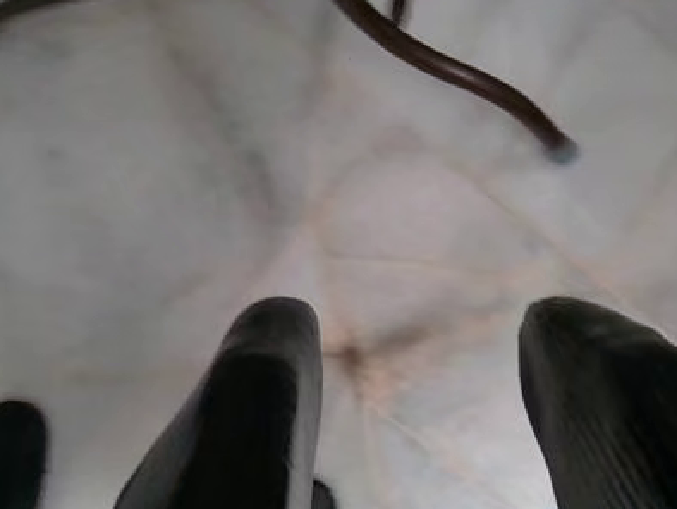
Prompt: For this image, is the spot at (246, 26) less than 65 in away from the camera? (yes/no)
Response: Yes.

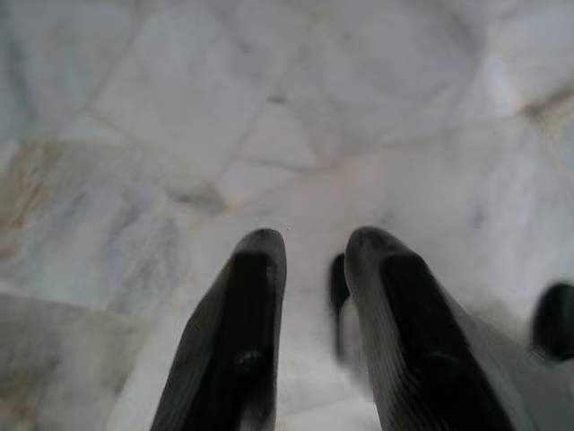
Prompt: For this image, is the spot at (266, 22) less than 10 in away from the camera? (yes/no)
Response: No.

